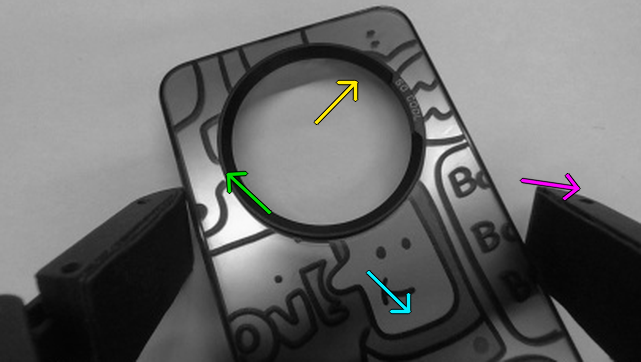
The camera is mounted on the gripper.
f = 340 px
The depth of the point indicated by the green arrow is 93 mm.
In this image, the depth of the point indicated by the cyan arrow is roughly 85 mm.
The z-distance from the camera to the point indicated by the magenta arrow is 105 mm.
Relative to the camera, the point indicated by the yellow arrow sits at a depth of 112 mm.
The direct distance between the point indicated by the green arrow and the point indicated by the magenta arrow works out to 104 mm.
